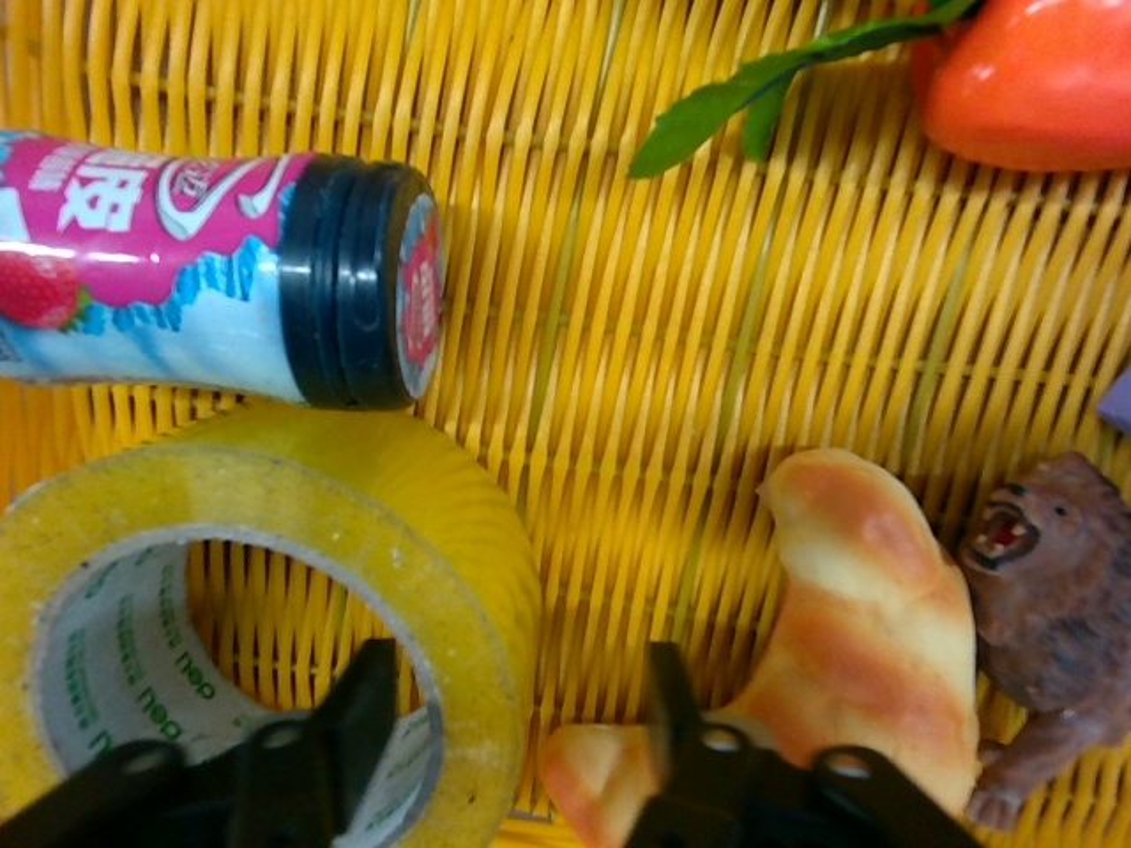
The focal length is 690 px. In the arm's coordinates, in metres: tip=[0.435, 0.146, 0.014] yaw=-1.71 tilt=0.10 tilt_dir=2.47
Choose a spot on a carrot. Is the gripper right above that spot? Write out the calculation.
Carrot: pixel (1041, 82)
Where the gripper would land: (524, 675)
Offset right in the image ~ 0.093 m
Offset up in the image ~ 0.124 m
Image right, in the arm's axes = (cos(yaw), sin(yaw)) = (cos(-1.71), sin(-1.71)) = (-0.139, -0.990)
Image up, in the arm's axes = (-sin(yaw), cos(yaw)) = (0.990, -0.139)
Move = offset right * image right + offset up * image up = 0.093 * (-0.139, -0.990) + 0.124 * (0.990, -0.139) = (0.110, -0.109) m
New position = tip + move = (0.435, 0.146) + (0.110, -0.109) = (0.545, 0.037) m
Distance to move = sqrt(0.110**2 + (-0.109)**2) = 0.155 m
Lined up (within 0.02 m)? 0.155 >= 0.02, so no
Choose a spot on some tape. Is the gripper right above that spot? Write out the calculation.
Tape: pixel (425, 532)
Where the gripper would land: (524, 675)
Offset right in the image ~ -0.013 m
Offset up in the image ~ 0.049 m
Image right, in the arm's axes = (cos(yaw), sin(yaw)) = (cos(-1.71), sin(-1.71)) = (-0.139, -0.990)
Image up, in the arm's axes = (-sin(yaw), cos(yaw)) = (0.990, -0.139)
Move = offset right * image right + offset up * image up = -0.013 * (-0.139, -0.990) + 0.049 * (0.990, -0.139) = (0.050, 0.006) m
New position = tip + move = (0.435, 0.146) + (0.050, 0.006) = (0.485, 0.152) m
Distance to move = sqrt(0.050**2 + 0.006**2) = 0.050 m
Lined up (within 0.02 m)? 0.050 >= 0.02, so no
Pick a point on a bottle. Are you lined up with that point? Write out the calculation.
Bottle: pixel (212, 281)
Where the gripper would land: (524, 675)
Offset right in the image ~ -0.045 m
Offset up in the image ~ 0.093 m
Image right, in the arm's axes = (cos(yaw), sin(yaw)) = (cos(-1.71), sin(-1.71)) = (-0.139, -0.990)
Image up, in the arm's axes = (-sin(yaw), cos(yaw)) = (0.990, -0.139)
Move = offset right * image right + offset up * image up = -0.045 * (-0.139, -0.990) + 0.093 * (0.990, -0.139) = (0.098, 0.032) m
New position = tip + move = (0.435, 0.146) + (0.098, 0.032) = (0.533, 0.178) m
Distance to move = sqrt(0.098**2 + 0.032**2) = 0.103 m
Lined up (within 0.02 m)? 0.103 >= 0.02, so no
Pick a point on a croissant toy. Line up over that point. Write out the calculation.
Croissant toy: pixel (868, 619)
Where the gripper would land: (524, 675)
Offset right in the image ~ 0.075 m
Offset up in the image ~ 0.023 m
Image right, in the arm's axes = (cos(yaw), sin(yaw)) = (cos(-1.71), sin(-1.71)) = (-0.139, -0.990)
Image up, in the arm's axes = (-sin(yaw), cos(yaw)) = (0.990, -0.139)
Move = offset right * image right + offset up * image up = 0.075 * (-0.139, -0.990) + 0.023 * (0.990, -0.139) = (0.012, -0.077) m
New position = tip + move = (0.435, 0.146) + (0.012, -0.077) = (0.447, 0.069) m
Distance to move = sqrt(0.012**2 + (-0.077)**2) = 0.078 m
Lined up before the move (within 0.02 m)? 0.078 >= 0.02, so no
